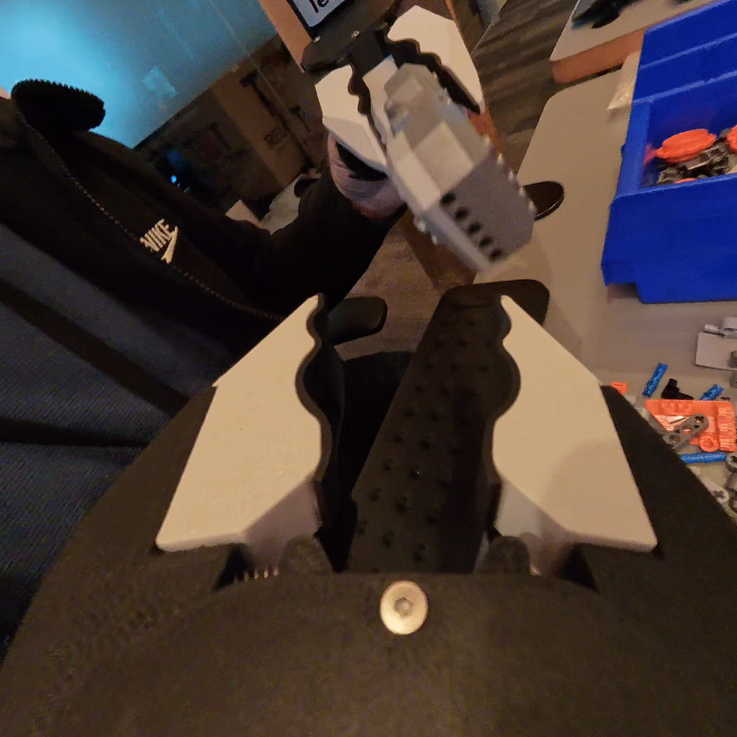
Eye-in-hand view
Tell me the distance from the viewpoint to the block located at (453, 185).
122 mm
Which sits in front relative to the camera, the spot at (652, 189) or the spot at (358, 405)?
the spot at (652, 189)
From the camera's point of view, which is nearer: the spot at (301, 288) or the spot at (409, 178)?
the spot at (409, 178)
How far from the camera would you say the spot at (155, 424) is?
278 mm
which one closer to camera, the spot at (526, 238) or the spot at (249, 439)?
the spot at (249, 439)
